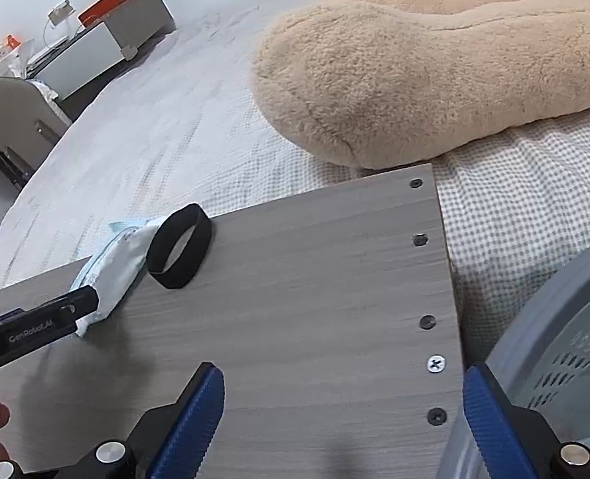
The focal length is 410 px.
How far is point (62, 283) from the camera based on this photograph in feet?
1.19

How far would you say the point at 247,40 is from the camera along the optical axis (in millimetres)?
1002

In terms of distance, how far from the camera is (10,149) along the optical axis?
1.40 metres

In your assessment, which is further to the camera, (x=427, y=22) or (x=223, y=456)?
(x=427, y=22)

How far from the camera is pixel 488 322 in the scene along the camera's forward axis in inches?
12.36

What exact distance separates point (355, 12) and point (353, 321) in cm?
26.3

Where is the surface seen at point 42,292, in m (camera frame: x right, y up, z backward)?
(-0.274, -0.049, -0.376)

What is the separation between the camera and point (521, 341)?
0.13m

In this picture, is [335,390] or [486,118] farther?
[486,118]

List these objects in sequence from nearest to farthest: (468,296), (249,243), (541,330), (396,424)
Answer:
1. (541,330)
2. (396,424)
3. (249,243)
4. (468,296)

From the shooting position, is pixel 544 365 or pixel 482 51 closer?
pixel 544 365

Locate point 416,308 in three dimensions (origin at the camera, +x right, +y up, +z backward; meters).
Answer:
(0.058, -0.033, -0.186)

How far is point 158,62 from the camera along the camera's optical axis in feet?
4.22

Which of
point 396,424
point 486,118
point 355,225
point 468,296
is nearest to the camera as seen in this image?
point 396,424

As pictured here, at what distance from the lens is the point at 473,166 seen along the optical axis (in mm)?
380

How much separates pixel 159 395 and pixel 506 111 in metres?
0.38

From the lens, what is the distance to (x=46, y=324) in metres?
0.19

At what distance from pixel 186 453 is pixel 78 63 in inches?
67.62

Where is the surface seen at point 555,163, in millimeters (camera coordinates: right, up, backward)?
(245, 79, -329)

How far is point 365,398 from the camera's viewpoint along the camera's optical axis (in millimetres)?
168

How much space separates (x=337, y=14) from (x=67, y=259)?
0.56 m

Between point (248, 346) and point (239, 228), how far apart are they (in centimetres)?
9.7

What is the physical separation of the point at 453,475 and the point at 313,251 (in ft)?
0.51
